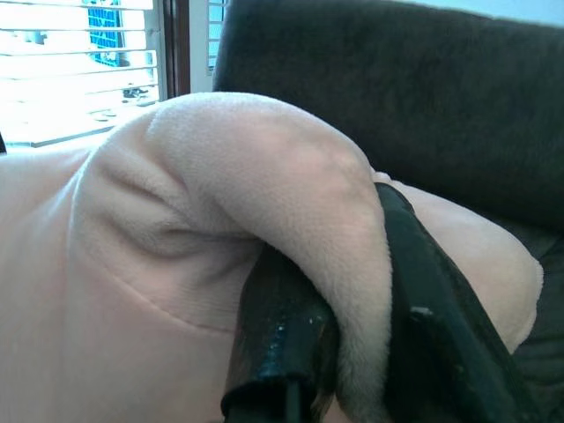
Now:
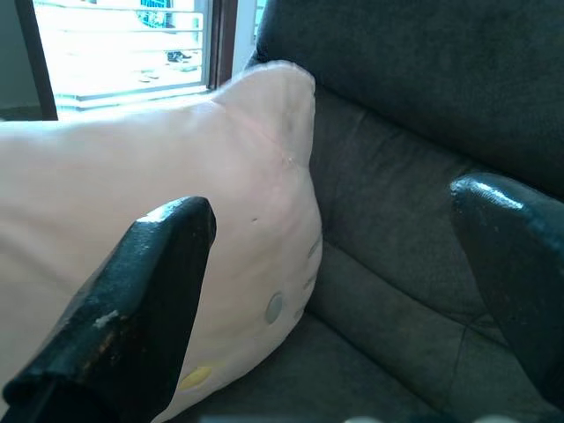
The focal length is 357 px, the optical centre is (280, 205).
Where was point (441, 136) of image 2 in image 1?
[395, 171]
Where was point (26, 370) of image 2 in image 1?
on the gripper
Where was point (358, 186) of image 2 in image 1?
hidden
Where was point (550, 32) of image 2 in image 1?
[476, 77]
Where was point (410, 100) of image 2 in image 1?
[363, 140]
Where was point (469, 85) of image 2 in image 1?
[414, 125]
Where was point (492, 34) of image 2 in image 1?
[428, 79]
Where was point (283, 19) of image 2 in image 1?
[235, 70]
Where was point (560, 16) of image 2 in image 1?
[481, 63]
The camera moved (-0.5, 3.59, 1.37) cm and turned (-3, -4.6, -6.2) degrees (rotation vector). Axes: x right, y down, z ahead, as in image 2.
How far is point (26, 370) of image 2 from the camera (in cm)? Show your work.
In image 1: it moves with the camera, so can't triangulate
Depth by eye ~ 5.3 cm
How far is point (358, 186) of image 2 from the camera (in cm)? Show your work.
In image 1: hidden, so can't triangulate
Depth by eye ~ 49.2 cm
